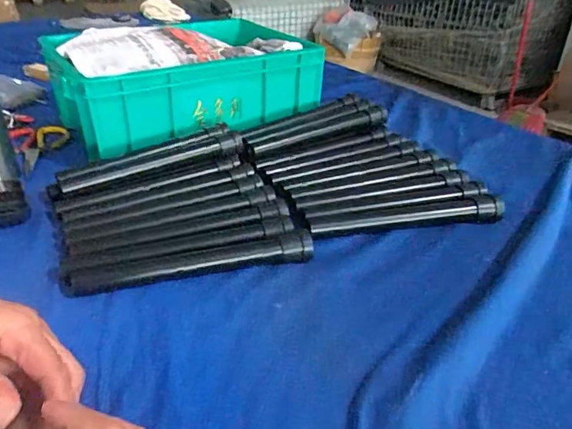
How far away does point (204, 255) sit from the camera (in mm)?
497

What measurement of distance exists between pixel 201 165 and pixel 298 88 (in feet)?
0.807

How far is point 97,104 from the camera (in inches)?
24.61

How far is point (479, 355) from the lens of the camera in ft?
1.339

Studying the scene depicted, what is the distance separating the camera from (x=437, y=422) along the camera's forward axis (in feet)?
1.149

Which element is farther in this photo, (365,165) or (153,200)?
(365,165)

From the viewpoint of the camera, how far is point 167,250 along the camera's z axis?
1.659 ft

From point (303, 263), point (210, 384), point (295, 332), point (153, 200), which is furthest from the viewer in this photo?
point (153, 200)

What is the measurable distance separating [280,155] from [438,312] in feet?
1.130

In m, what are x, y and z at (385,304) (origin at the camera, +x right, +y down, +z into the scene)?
(0.097, 0.088, 0.460)

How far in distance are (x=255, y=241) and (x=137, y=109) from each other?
29.2cm

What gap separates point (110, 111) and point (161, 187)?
13.3 cm

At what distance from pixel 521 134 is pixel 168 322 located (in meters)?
0.688

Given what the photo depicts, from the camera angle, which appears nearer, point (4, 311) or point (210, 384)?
point (4, 311)

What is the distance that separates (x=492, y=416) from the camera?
14.10 inches

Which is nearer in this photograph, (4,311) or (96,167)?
(4,311)

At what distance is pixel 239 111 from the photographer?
0.761 m

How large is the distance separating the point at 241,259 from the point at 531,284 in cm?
30.8

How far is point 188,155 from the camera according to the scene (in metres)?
0.656

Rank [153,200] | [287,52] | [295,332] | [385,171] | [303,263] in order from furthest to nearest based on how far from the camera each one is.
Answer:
[287,52]
[385,171]
[153,200]
[303,263]
[295,332]

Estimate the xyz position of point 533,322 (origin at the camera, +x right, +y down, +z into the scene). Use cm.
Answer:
(23.5, 10.2, 44.6)

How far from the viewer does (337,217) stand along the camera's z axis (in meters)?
0.577

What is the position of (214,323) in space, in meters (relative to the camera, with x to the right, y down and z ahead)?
(-0.067, 0.102, 0.440)
